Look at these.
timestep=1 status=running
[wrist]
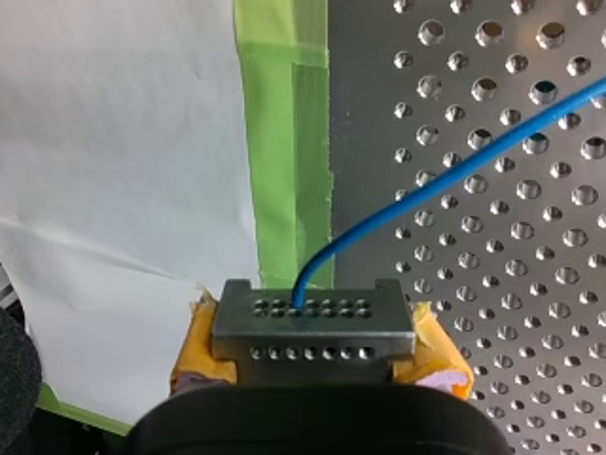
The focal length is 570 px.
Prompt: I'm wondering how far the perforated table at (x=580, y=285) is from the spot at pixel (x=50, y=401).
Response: 489 mm

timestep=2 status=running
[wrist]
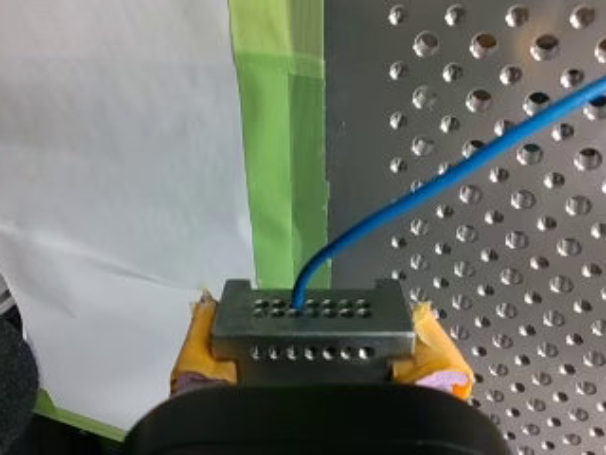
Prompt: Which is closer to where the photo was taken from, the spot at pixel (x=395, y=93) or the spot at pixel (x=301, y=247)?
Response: the spot at pixel (x=395, y=93)

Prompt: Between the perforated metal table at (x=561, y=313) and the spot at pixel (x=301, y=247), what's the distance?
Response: 125 mm

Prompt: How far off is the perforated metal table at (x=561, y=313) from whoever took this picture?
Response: 255 mm

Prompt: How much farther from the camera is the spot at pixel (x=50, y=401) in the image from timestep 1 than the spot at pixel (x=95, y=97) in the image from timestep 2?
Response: 245 mm

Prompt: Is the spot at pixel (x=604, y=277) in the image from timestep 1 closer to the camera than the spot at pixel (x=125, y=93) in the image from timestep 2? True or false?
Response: true

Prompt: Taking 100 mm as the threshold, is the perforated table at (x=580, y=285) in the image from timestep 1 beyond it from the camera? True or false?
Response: true

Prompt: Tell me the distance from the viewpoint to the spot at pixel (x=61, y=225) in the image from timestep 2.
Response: 384 mm

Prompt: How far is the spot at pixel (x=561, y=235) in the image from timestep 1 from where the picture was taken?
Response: 235 mm

